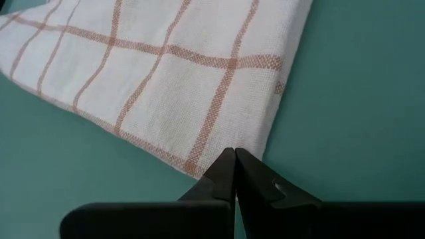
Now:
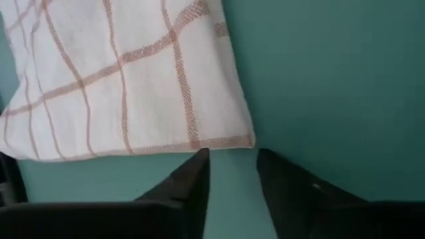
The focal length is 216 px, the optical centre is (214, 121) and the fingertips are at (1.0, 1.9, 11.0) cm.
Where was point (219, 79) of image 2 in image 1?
[255, 130]
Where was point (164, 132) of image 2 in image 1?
[166, 136]
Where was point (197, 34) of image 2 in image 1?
[259, 80]
